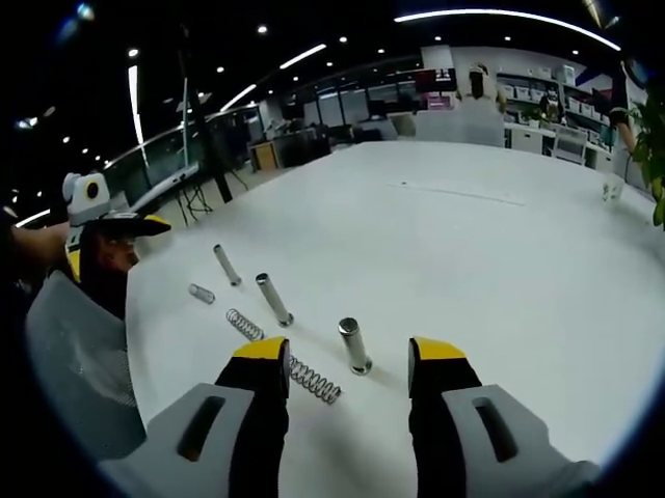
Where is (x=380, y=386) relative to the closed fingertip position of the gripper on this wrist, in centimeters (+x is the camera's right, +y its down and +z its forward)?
(2.4, 3.8, 0.6)

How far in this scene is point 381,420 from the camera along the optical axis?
0.357 feet

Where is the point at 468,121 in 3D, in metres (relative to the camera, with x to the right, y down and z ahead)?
(0.629, -0.617, 0.838)

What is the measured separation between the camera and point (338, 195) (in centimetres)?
47.1

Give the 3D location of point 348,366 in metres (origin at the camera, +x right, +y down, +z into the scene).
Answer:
(0.005, 0.093, 0.151)

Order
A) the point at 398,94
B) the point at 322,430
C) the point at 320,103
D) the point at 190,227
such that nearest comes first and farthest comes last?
the point at 322,430 < the point at 190,227 < the point at 398,94 < the point at 320,103

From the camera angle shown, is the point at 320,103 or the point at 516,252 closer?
the point at 516,252

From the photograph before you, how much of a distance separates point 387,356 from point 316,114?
5.988 m

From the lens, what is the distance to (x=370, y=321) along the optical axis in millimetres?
185

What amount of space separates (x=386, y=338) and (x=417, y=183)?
381mm

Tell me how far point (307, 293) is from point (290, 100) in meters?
6.310

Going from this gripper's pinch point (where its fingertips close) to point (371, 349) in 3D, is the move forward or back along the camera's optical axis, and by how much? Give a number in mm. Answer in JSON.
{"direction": "forward", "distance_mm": 35}

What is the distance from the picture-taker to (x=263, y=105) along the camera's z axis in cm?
482.9

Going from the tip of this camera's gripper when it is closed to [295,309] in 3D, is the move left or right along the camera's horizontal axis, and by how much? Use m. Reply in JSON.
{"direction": "left", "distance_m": 0.051}

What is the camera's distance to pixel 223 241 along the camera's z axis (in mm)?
398

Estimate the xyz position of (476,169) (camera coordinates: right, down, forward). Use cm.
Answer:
(36.2, -20.4, 48.7)

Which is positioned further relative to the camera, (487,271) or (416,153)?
(416,153)

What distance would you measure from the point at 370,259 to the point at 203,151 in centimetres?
68.9

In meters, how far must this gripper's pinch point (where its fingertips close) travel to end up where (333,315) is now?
0.074

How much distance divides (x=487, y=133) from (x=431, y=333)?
43.44 inches

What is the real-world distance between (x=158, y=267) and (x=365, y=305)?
469 mm

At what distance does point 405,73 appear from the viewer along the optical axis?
3479mm

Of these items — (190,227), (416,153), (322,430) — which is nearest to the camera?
(322,430)

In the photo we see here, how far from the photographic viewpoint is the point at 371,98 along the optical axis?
420.9 centimetres

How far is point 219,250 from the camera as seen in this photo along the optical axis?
23.7cm

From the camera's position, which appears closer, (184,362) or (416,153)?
(184,362)

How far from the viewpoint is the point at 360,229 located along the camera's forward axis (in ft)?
1.064
